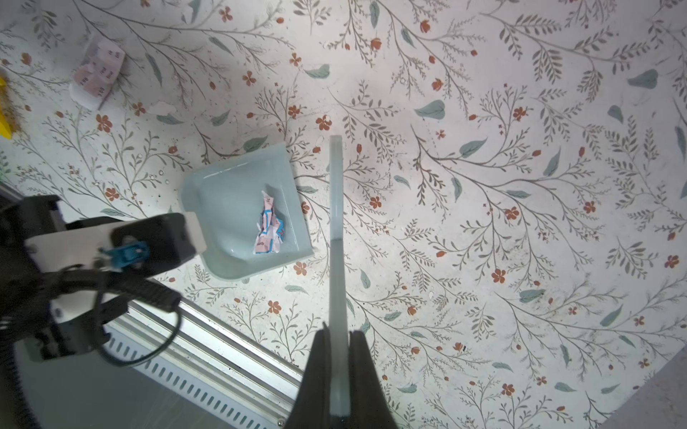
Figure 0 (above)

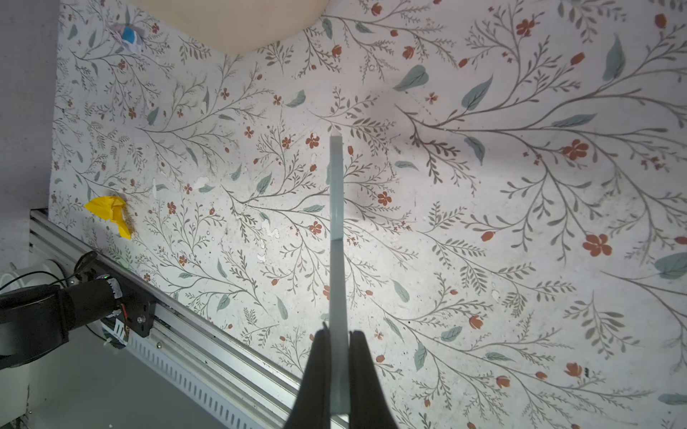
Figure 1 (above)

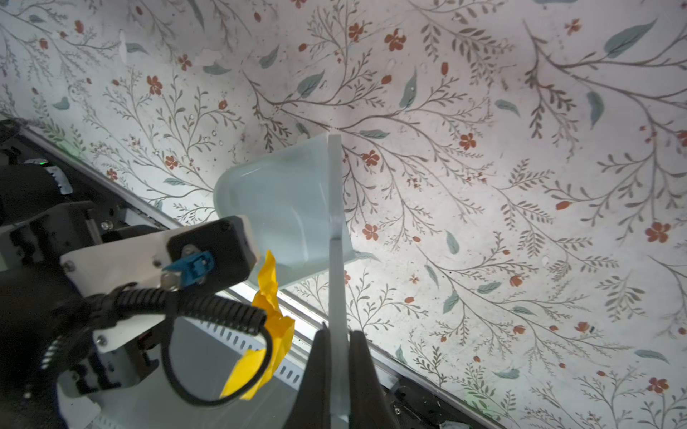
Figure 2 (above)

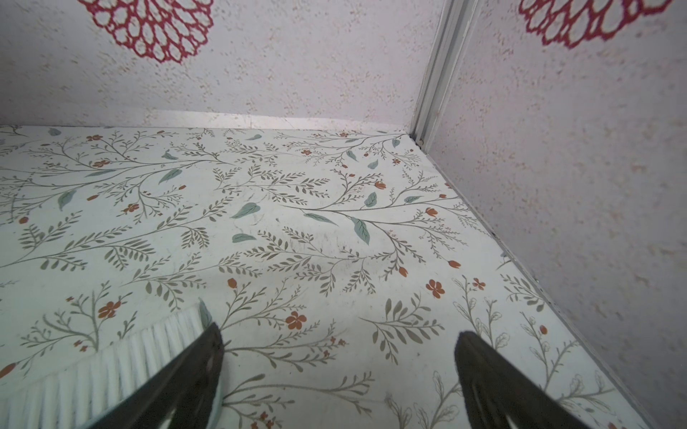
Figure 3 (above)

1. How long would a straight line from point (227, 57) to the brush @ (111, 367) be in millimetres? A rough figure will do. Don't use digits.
four hundred two millimetres
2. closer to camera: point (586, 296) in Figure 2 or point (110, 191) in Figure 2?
point (586, 296) in Figure 2
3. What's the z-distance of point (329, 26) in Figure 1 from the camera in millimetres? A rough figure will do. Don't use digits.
two hundred sixty-five millimetres
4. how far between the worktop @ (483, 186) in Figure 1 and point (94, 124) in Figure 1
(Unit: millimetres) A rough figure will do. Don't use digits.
six hundred sixteen millimetres
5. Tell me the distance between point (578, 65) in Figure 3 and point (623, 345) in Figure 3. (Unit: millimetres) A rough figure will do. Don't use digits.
two hundred sixty millimetres
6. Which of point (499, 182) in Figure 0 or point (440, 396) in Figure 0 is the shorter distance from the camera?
point (499, 182) in Figure 0
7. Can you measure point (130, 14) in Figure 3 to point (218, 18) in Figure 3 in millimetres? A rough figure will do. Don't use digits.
one hundred fifteen millimetres
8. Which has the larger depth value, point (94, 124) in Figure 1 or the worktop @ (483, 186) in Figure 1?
point (94, 124) in Figure 1
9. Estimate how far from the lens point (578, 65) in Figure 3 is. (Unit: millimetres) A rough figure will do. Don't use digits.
two hundred fifty millimetres
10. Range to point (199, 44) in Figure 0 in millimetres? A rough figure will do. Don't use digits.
two hundred sixty-one millimetres
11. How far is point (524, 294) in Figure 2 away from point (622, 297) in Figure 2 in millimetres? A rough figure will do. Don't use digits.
eighty-three millimetres
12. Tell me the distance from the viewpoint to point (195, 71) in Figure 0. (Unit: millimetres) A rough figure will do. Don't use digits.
two hundred sixty-six millimetres
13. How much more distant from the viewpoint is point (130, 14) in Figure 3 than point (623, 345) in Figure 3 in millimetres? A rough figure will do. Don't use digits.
one hundred fourteen millimetres
